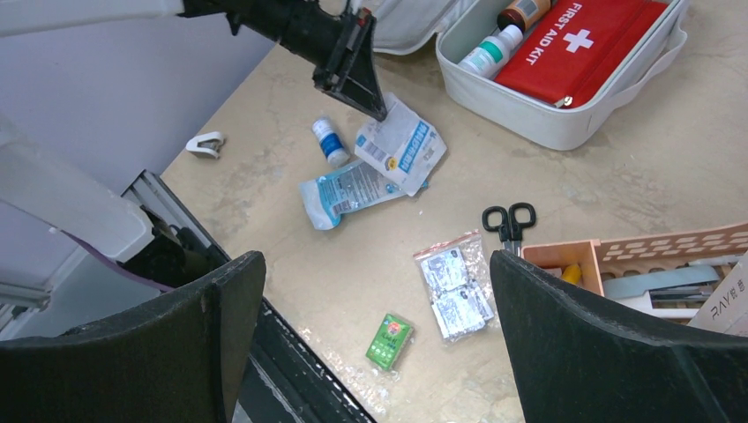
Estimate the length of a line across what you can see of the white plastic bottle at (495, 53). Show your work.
Physical size ≈ 4.3 cm
Edge pixels: (483, 40), (504, 63)
Size in the image = √((504 - 483)² + (63 - 40)²) = 31 px
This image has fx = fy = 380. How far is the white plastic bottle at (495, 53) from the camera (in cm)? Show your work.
Distance = focal length × physical size / size in the image = 380 × 4.3 / 31 = 52.7 cm
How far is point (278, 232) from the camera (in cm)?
58.9
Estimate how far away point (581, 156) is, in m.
0.47
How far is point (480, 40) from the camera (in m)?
0.56
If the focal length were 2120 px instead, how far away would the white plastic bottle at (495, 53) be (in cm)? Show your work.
Distance = focal length × physical size / size in the image = 2120 × 4.3 / 31 = 294.1 cm
